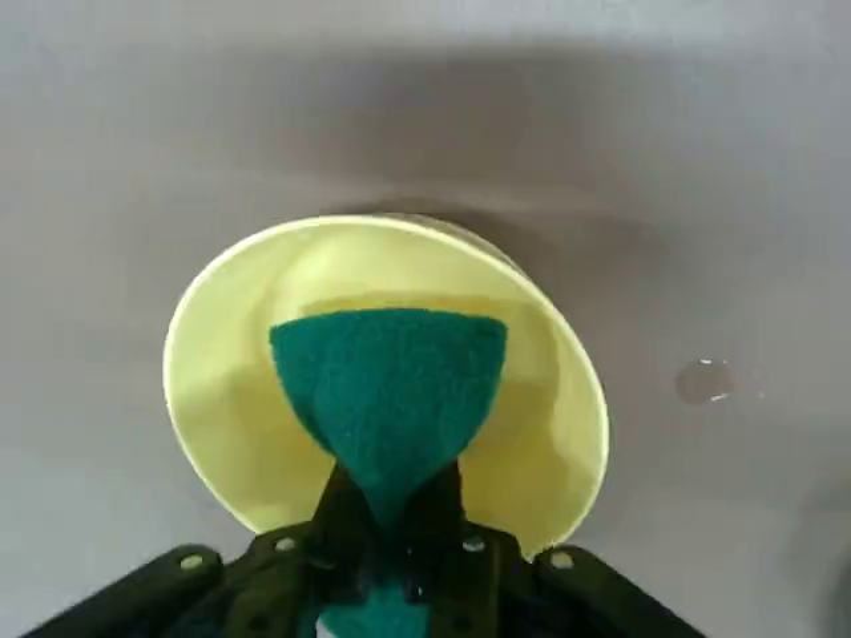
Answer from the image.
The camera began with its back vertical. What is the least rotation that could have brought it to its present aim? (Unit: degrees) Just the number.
63

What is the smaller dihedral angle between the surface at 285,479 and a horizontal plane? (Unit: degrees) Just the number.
69

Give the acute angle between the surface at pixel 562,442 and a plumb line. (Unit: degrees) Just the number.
18

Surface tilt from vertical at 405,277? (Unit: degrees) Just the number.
85

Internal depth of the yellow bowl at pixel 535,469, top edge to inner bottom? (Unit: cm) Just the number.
4

